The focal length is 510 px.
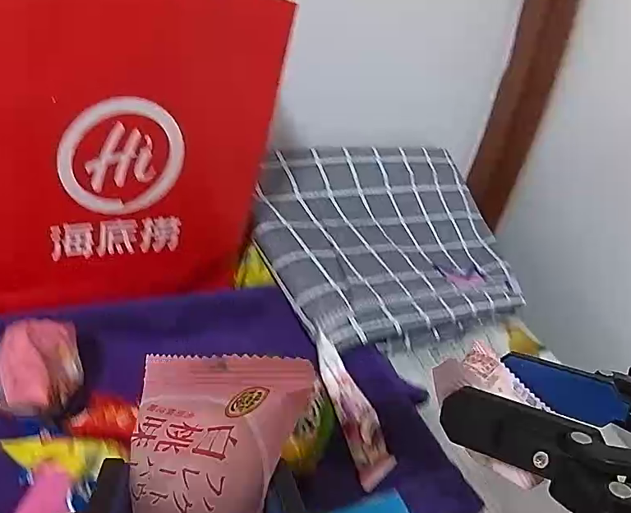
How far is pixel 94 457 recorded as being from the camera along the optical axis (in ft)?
0.73

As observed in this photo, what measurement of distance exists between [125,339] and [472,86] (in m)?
0.58

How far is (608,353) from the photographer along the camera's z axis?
0.64 metres

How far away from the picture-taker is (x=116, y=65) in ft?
0.90

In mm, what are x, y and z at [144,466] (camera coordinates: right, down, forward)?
(-37, 46, 99)

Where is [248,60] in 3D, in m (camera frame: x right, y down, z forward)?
(-0.039, -0.134, 0.324)

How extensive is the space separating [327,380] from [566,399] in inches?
7.91

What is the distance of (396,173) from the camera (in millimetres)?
604

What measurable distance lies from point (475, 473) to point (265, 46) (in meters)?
0.36

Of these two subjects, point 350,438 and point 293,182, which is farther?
point 293,182

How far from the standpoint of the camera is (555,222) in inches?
27.81

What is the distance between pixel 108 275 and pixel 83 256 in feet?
0.09

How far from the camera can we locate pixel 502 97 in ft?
2.31

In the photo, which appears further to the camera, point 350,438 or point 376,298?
point 376,298

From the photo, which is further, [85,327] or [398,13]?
[398,13]

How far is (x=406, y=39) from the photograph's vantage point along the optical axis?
567mm

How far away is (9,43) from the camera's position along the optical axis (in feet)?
0.74
